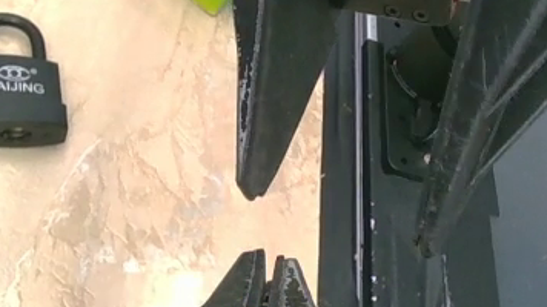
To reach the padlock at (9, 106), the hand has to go left.
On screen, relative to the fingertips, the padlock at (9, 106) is higher.
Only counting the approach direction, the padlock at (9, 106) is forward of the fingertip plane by 0.166 m.
